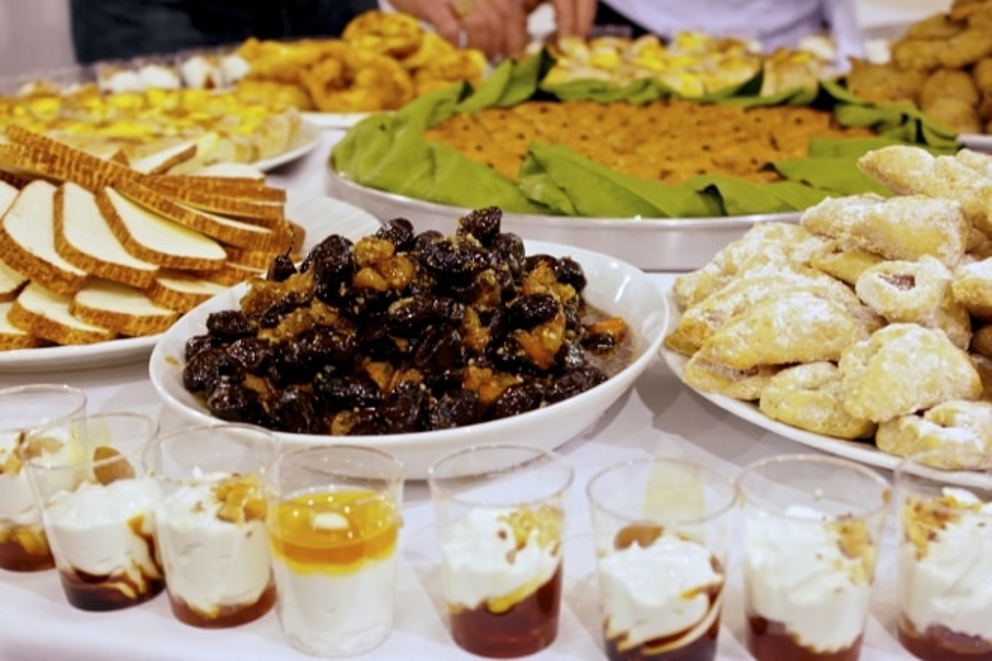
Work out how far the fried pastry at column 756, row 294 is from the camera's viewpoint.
Approx. 88.8cm.

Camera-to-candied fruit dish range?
Approx. 83.7cm.

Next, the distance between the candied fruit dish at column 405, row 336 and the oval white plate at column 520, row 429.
Approx. 7.8cm.

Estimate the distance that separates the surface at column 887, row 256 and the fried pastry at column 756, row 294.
Approx. 6.6cm.

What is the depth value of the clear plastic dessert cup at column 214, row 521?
Approx. 72.4cm.

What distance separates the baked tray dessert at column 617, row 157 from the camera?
Approx. 126.2cm.

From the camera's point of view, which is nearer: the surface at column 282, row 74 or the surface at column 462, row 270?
The surface at column 462, row 270.

